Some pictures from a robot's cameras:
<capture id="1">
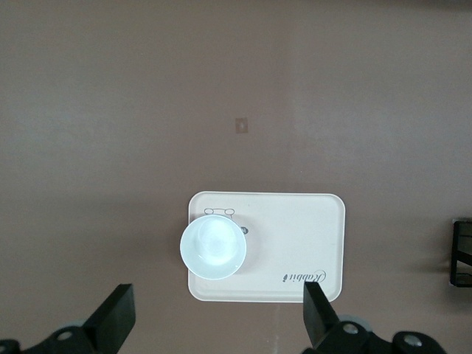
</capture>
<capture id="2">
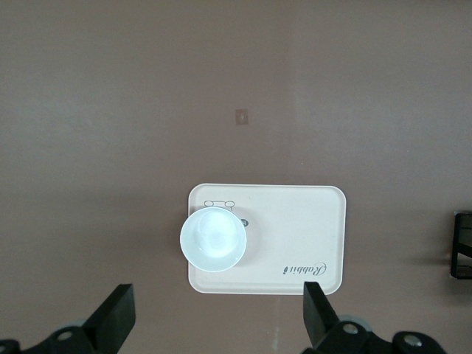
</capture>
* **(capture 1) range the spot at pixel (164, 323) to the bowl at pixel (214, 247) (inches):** 7.6
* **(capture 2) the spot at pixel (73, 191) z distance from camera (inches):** 22.1
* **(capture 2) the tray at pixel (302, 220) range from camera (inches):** 22.2
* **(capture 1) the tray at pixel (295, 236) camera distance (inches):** 22.3
